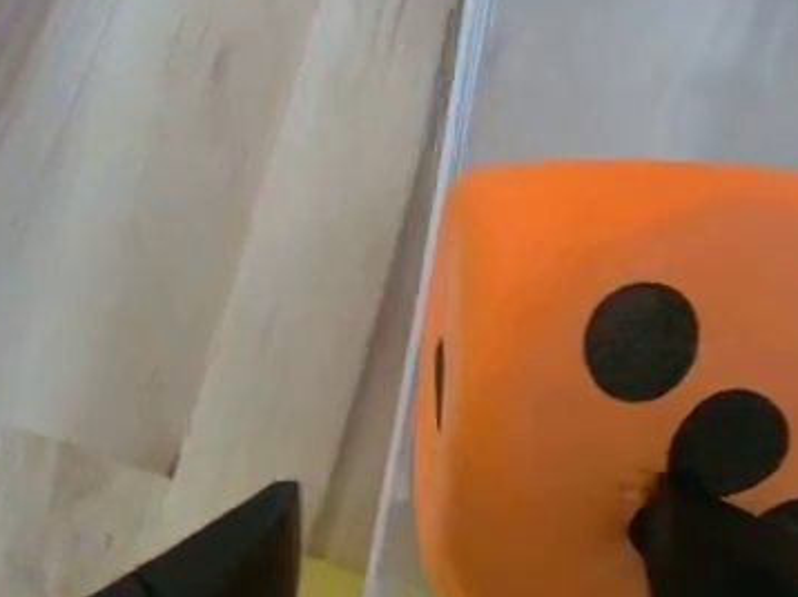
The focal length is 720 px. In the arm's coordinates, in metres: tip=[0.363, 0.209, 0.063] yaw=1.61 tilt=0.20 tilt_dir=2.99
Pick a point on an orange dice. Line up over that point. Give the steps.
Orange dice: pixel (701, 317)
Going straight down, the gripper lands at: (474, 507)
Gap right in the picture ≈ 0.029 m
Gap up in the picture ≈ 0.030 m
Picture right, in the arm's axes = (cos(yaw), sin(yaw)) = (cos(1.61), sin(1.61)) = (-0.039, 0.999)
Picture up, in the arm's axes = (-sin(yaw), cos(yaw)) = (-0.999, -0.039)
Move = gap right · picture right + gap up · picture up = 0.029 · (-0.039, 0.999) + 0.030 · (-0.999, -0.039) = (-0.031, 0.028) m
New position = tip + move = (0.363, 0.209) + (-0.031, 0.028) = (0.332, 0.237) m
Length of the move = √((-0.031)² + 0.028²) = 0.042 m
Lined up already (within 0.02 m)? 0.042 ≥ 0.02, so no
